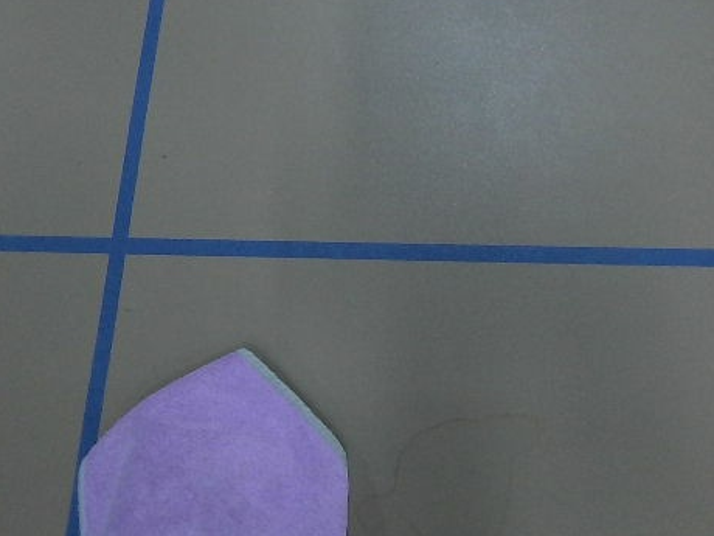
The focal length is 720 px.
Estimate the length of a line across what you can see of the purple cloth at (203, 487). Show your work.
Actual size ~ 14.5 cm
Edge pixels: (79, 487), (346, 487)
Size in pixels = 346 - 79 = 267 px
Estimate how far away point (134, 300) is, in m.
0.419
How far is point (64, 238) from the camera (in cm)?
43.2
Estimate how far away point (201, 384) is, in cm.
38.4
